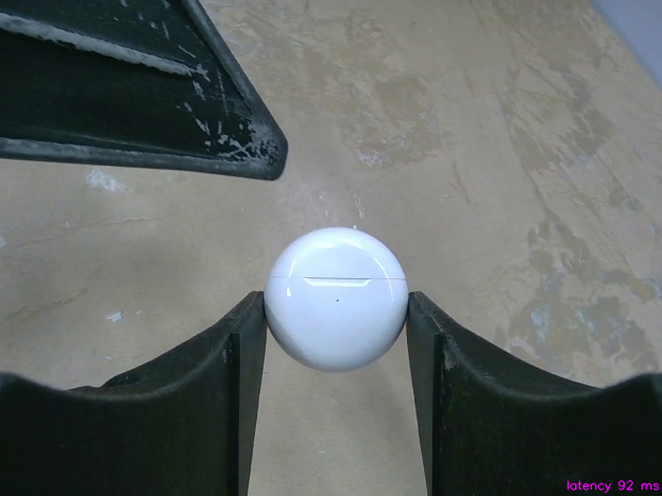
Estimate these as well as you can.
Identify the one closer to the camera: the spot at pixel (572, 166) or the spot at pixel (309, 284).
the spot at pixel (309, 284)

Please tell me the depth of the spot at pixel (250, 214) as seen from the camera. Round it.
11 inches

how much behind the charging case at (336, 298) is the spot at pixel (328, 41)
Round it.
8 inches

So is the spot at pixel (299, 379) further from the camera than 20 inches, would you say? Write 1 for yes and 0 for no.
0

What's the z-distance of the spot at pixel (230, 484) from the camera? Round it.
4 inches

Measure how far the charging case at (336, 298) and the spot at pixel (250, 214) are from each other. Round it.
6 inches

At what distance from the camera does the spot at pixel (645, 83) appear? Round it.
14 inches

